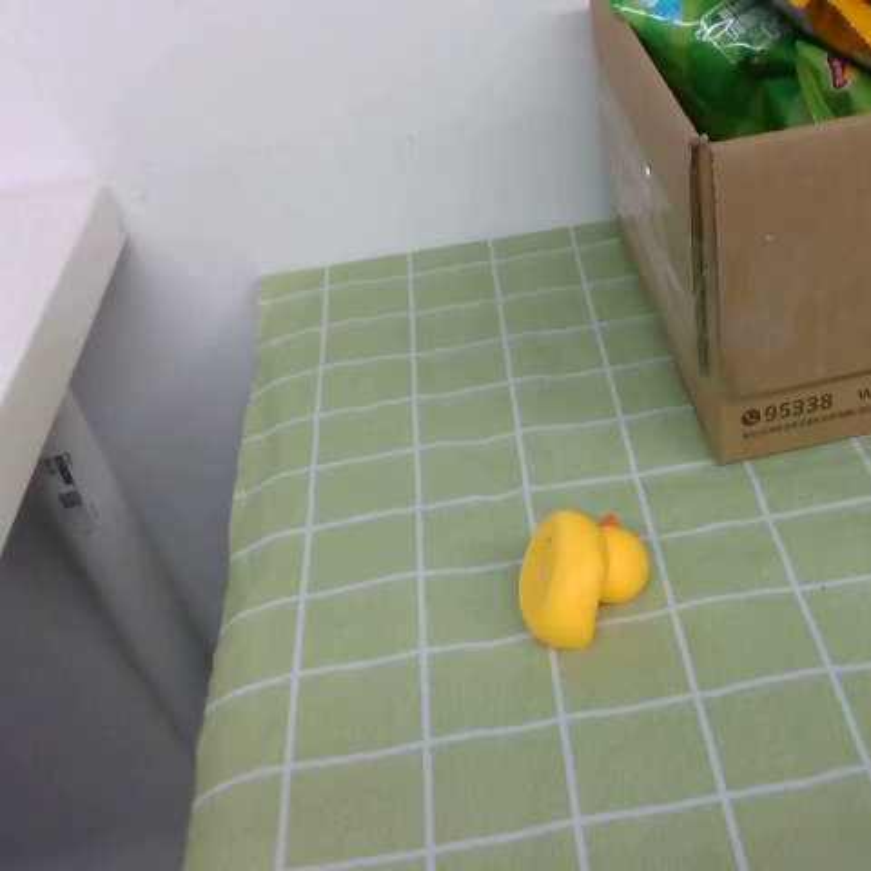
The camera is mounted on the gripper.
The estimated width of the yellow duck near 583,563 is 5.1 centimeters.
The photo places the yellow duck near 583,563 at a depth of 40.0 centimeters.
